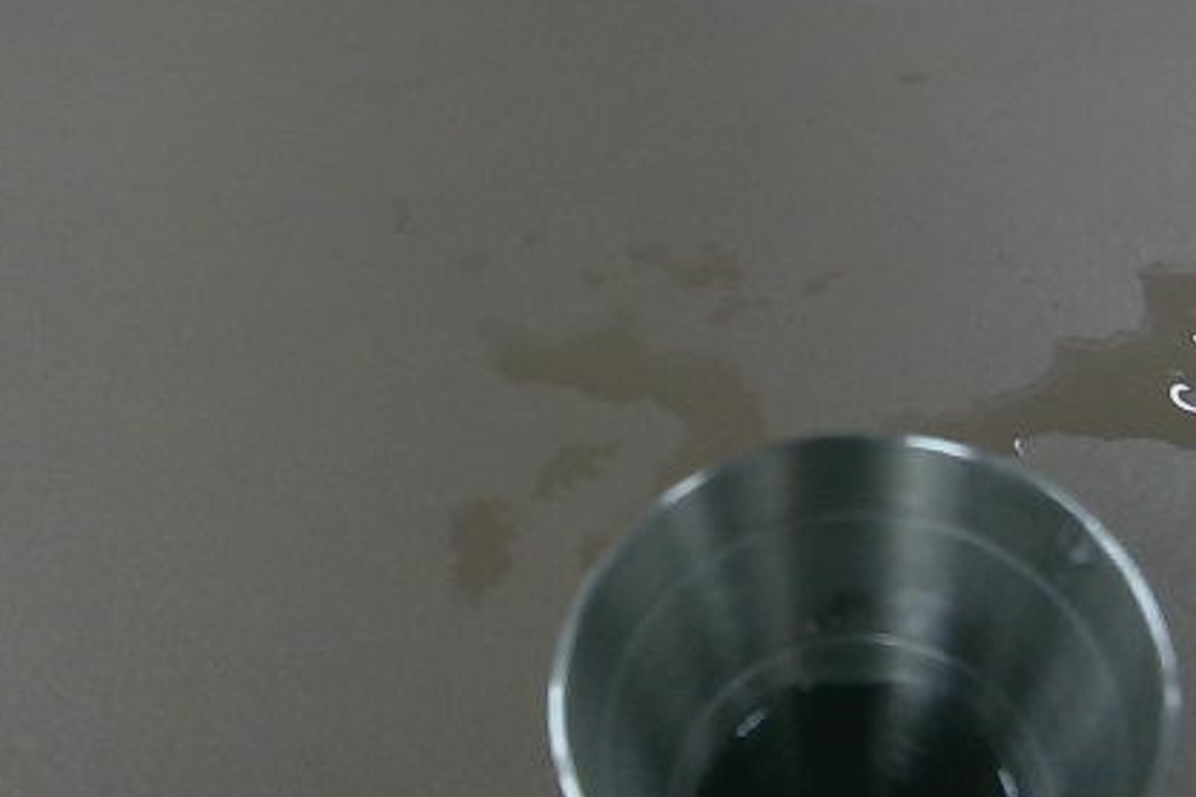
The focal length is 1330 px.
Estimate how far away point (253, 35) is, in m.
0.405
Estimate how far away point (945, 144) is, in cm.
34.9
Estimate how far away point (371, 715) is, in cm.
23.2
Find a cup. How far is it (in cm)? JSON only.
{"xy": [861, 692], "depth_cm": 13.6}
